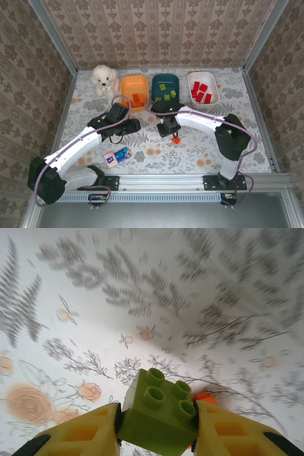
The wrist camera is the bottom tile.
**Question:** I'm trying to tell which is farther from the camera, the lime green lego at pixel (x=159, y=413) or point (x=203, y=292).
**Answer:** point (x=203, y=292)

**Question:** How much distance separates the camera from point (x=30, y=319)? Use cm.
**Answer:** roughly 14.0 cm

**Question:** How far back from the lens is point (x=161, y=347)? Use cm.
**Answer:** roughly 14.2 cm

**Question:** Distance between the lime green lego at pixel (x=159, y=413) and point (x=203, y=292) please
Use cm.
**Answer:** roughly 8.9 cm

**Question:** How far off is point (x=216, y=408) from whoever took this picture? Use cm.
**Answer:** roughly 8.2 cm

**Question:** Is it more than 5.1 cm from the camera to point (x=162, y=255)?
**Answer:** yes

